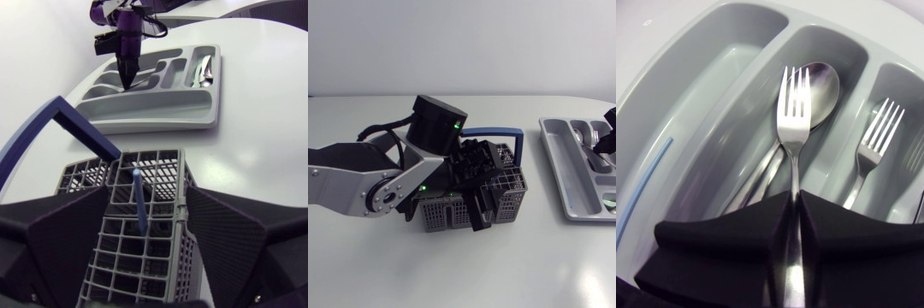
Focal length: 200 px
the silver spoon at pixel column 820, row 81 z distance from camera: 135mm
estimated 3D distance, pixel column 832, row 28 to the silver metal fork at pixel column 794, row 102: 67mm
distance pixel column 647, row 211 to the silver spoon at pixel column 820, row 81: 180mm
